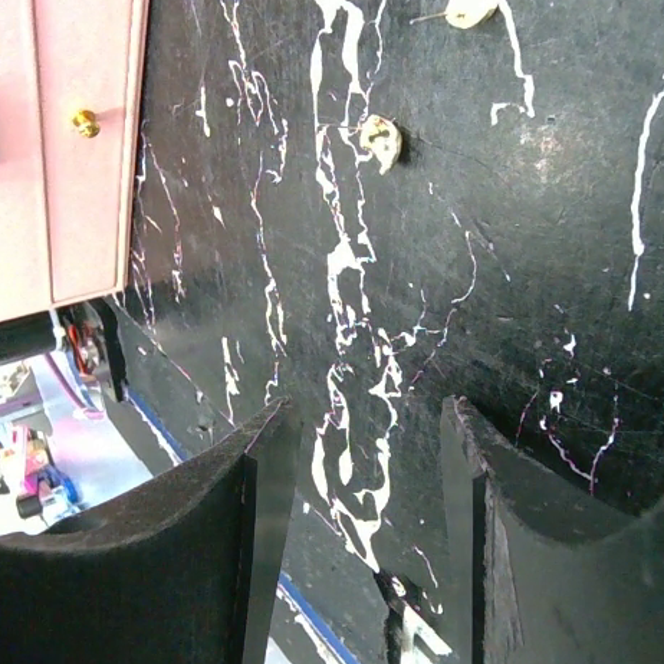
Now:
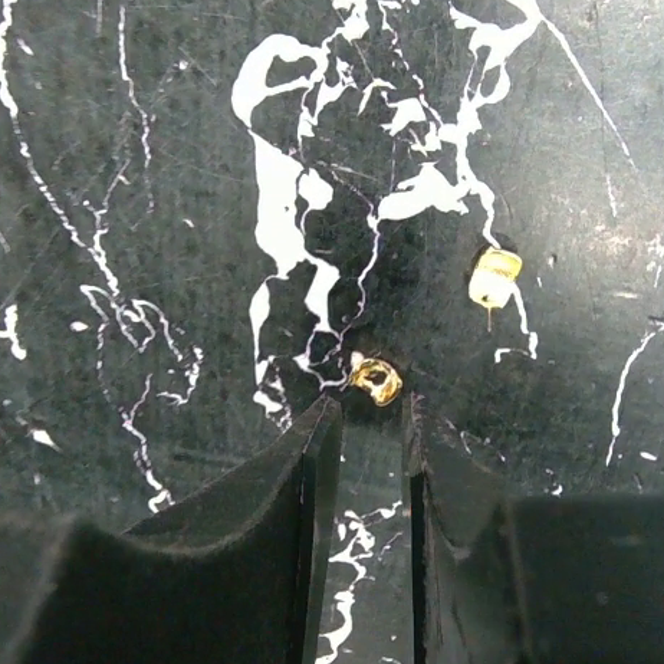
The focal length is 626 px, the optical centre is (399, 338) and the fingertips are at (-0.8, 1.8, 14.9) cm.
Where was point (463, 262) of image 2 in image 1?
out of view
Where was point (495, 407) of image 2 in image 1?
[494, 189]
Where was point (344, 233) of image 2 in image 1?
out of view
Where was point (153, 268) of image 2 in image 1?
[260, 35]
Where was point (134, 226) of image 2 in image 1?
out of view
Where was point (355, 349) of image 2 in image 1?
[377, 112]
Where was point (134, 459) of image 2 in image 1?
[257, 241]
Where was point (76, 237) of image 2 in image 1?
[226, 13]
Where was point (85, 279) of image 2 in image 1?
[230, 54]
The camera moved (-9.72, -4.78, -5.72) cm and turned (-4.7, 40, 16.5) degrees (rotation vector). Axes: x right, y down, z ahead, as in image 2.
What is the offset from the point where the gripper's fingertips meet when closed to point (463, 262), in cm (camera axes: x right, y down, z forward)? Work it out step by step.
In image 1: out of view, so can't triangulate
Depth ~ 14.1 cm
Right of the camera = (x - centre x) * depth / focal length = (463 - 399) * 14.1 / 626 = 1.4 cm
Down from the camera = (y - centre y) * depth / focal length = (262 - 338) * 14.1 / 626 = -1.7 cm
From the fingertips = (right, down, depth) - fingertips = (1.4, -1.7, 14.1) - (-0.8, 1.8, 14.9) = (2.2, -3.5, -0.8) cm
If I closed now, would that point be between the fingertips? no
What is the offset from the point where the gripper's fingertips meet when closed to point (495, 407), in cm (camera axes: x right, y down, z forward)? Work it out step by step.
In image 1: (494, 189)
Lens distortion: small
Corrected for the turn = (494, 189) rotated by (4.7, -40, -16.5) degrees = (-52, 147)
Parallax in x = -52 - 495 = -547 px
Pixels from centre = -52 - 399 = -451 px
Depth = (focal length * move right - pixels from centre * move ahead) / parallax = (626 * (-9.72) - (-451) * (-5.72)) / (-547) = (-6084.72 - 2579.72) / (-547) = -8664.44 / (-547) = 15.8 cm
Right of the camera = (x - centre x) * depth / focal length = (495 - 399) * 15.8 / 626 = 2.4 cm
Down from the camera = (y - centre y) * depth / focal length = (407 - 338) * 15.8 / 626 = 1.7 cm
From the fingertips = (right, down, depth) - fingertips = (2.4, 1.7, 15.8) - (-0.8, 1.8, 14.9) = (3.2, -0.1, 0.9) cm
If I closed now, would that point be between the fingertips? maybe
